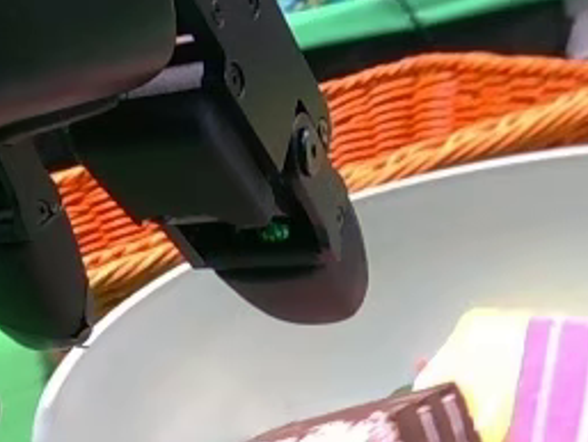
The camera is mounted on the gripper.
### Is the surface at (577, 298) more than 60 centimetres from where the picture was taken? Answer yes or no.
No

### Say the depth of the surface at (339, 395). Round it. Write numbers in words.
Twenty-nine centimetres

### Distance to the surface at (136, 255) exceeds distance to the surface at (321, 248) by how much? Round it. Write numbers in words.
Sixteen centimetres

### Compared to the surface at (477, 214), how much farther from the lens is the surface at (138, 230)? Round it. Write numbers in words.
Nineteen centimetres

### Determine whether the surface at (51, 431) is located at a distance greater than 30 centimetres from the camera. Answer yes or no.
No

### Checking: how far is the surface at (477, 214) from the surface at (577, 298)? Round it. Write numbers in words.
Four centimetres

